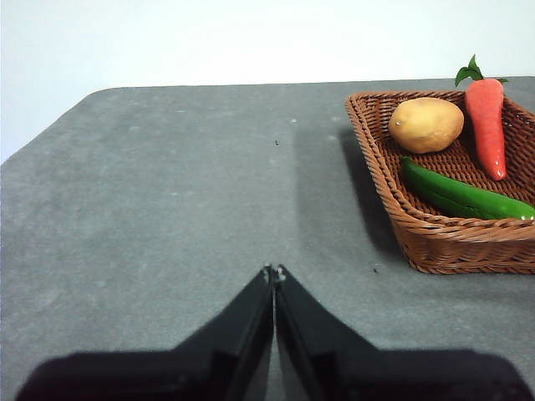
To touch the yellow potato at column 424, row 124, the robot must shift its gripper 15.8 cm to the right, 0.5 cm up and 30.2 cm forward.
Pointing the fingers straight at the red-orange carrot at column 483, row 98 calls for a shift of 23.4 cm to the right and 2.9 cm up.
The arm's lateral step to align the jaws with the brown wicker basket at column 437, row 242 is 10.7 cm to the right.
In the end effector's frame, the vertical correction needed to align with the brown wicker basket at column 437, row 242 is 4.3 cm down.
